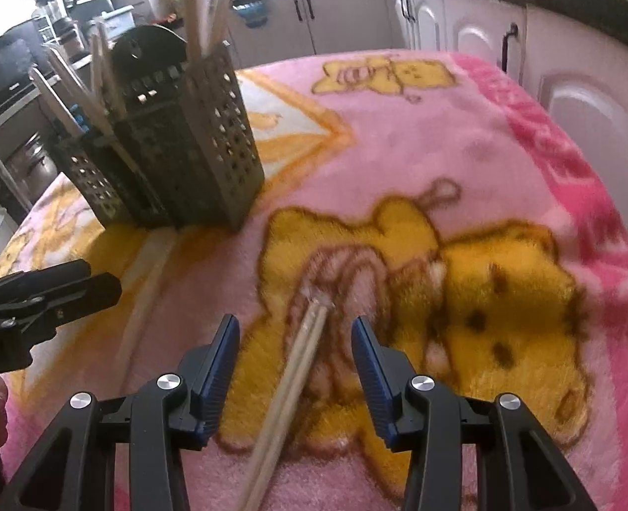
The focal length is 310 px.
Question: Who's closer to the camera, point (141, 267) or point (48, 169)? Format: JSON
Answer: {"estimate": "point (141, 267)"}

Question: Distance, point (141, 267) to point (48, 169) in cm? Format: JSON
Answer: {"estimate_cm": 95.7}

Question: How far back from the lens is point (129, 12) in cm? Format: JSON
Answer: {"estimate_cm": 100.8}

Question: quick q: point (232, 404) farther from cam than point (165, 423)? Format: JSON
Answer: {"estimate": true}

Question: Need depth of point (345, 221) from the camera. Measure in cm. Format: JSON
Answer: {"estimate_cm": 20.4}

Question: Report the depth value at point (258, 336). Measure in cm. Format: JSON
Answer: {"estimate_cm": 16.2}

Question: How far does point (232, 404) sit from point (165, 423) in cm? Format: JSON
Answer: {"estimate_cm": 8.7}

